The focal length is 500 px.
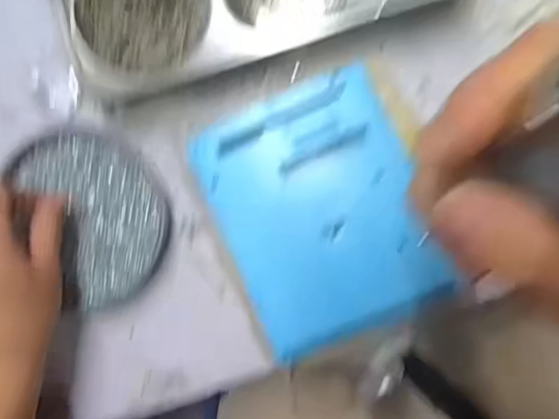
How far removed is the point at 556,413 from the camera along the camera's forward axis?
383 mm

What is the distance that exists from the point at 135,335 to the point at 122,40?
222 millimetres

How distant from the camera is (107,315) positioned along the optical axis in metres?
0.387

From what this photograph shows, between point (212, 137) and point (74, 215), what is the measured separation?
14.3 cm

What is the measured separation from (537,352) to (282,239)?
0.775 feet

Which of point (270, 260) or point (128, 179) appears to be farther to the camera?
point (128, 179)

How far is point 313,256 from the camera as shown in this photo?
31.7 centimetres

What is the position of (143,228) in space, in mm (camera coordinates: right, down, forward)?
(-105, 14, 386)

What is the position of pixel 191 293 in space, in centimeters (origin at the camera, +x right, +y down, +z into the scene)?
(-6.9, 6.6, 39.1)

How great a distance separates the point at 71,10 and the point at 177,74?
8.7cm

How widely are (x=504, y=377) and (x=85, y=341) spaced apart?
0.333 meters

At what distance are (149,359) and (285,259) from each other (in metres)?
0.153

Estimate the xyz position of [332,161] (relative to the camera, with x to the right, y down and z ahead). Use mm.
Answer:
(33, -30, 310)

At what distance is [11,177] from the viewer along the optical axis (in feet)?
1.255

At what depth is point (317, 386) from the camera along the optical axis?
1.426 feet

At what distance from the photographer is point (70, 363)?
402 mm

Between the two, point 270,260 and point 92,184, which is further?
point 92,184

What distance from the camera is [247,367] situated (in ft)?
1.273

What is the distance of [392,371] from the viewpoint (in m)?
0.339

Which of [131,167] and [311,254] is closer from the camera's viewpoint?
[311,254]

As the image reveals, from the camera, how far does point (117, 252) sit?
1.272 ft
